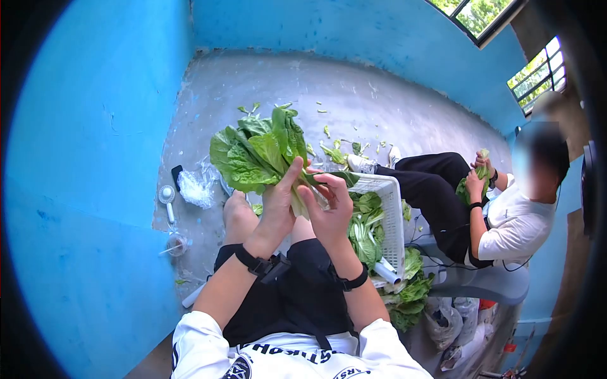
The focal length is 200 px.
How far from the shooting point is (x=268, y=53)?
1.291 metres

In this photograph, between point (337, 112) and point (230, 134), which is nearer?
point (230, 134)

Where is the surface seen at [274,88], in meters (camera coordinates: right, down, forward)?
(-0.196, -0.740, 1.256)

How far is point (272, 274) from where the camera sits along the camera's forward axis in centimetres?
35.9

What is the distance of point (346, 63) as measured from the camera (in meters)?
1.521

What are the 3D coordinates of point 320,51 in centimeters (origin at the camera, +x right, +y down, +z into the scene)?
(17.0, -124.4, 140.5)

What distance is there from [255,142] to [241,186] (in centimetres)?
8.7

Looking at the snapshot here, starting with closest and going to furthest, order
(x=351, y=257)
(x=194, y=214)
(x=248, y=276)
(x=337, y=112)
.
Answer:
(x=248, y=276) → (x=351, y=257) → (x=194, y=214) → (x=337, y=112)

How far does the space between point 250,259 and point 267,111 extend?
1.102 m

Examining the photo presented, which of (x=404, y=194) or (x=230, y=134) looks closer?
(x=230, y=134)

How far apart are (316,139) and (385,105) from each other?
2.712 feet

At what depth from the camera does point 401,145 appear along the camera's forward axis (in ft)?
4.521

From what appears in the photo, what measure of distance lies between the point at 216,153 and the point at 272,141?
4.59 inches

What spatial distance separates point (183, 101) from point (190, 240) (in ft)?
3.030

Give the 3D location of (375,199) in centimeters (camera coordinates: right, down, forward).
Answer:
(42.3, 5.3, 105.1)

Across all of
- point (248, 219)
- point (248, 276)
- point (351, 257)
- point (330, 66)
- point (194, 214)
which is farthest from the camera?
point (330, 66)

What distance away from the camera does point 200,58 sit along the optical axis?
113.9cm

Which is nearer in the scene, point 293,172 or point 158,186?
point 293,172

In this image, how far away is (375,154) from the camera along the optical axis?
1293 mm

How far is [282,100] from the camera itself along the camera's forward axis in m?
1.241

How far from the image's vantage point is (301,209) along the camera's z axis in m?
0.358

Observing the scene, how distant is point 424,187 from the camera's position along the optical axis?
847mm

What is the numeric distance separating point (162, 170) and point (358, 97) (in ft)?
5.000
